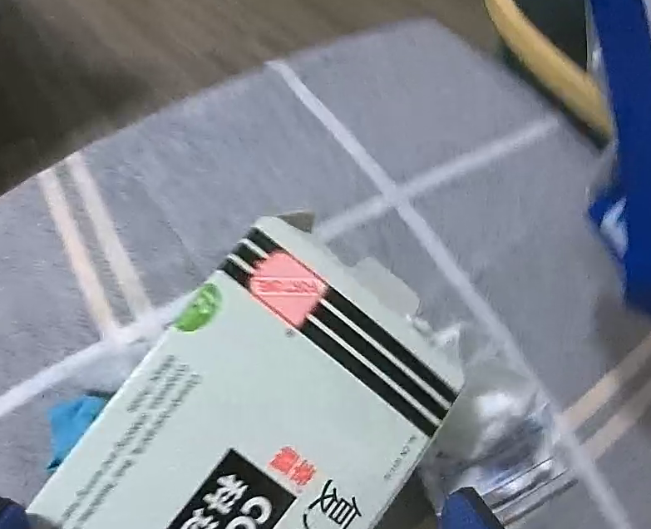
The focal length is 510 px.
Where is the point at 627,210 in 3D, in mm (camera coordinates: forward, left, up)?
(122, -82, 18)

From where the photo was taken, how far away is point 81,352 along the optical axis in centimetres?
17.4

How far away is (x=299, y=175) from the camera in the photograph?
0.22m

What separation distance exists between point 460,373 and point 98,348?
12.8cm

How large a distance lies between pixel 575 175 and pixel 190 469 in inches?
9.04

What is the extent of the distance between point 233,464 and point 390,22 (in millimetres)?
755

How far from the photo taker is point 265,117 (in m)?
0.24

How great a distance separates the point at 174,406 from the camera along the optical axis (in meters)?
0.11

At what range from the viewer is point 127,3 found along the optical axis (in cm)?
73.0

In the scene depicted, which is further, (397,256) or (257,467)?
(397,256)

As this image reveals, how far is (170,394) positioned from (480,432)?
0.368ft

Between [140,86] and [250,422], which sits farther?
[140,86]

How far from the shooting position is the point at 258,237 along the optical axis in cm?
12.6

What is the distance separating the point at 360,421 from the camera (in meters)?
0.12

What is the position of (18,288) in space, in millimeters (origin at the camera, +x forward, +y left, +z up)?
(185, 126, -6)

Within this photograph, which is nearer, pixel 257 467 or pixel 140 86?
pixel 257 467

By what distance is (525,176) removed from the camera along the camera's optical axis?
236mm
